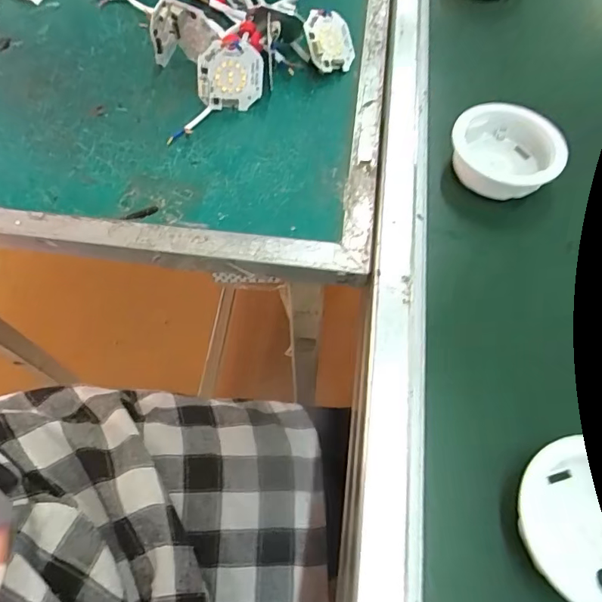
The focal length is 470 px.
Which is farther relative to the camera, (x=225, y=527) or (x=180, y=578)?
(x=225, y=527)

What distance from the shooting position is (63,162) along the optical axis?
0.351 m

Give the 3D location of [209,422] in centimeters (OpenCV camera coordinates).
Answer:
(-7.5, 10.1, 39.0)

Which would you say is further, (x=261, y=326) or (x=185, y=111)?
(x=261, y=326)

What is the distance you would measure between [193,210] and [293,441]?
0.676 feet

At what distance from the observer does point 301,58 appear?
40.6cm

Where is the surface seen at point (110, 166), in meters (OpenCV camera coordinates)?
(-0.142, -0.100, 0.351)

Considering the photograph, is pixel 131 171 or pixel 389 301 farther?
pixel 131 171

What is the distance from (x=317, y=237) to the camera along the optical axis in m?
0.316

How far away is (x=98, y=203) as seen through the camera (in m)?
0.332

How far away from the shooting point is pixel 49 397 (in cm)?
37.7

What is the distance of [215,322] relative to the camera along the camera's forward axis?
3.703 ft

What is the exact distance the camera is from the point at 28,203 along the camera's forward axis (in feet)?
1.096

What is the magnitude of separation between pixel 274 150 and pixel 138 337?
2.942 feet

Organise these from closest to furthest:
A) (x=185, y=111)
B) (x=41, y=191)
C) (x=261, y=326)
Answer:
(x=41, y=191), (x=185, y=111), (x=261, y=326)

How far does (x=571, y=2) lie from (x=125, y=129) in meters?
1.585

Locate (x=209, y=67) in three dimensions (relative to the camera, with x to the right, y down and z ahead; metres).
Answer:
(-0.068, -0.173, 0.350)

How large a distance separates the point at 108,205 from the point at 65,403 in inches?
6.40

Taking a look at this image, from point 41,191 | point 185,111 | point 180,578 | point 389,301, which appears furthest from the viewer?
point 185,111

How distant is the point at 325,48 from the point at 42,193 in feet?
0.813

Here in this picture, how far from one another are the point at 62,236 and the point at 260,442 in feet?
0.708

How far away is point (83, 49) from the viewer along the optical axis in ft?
1.362

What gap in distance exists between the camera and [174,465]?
13.70 inches
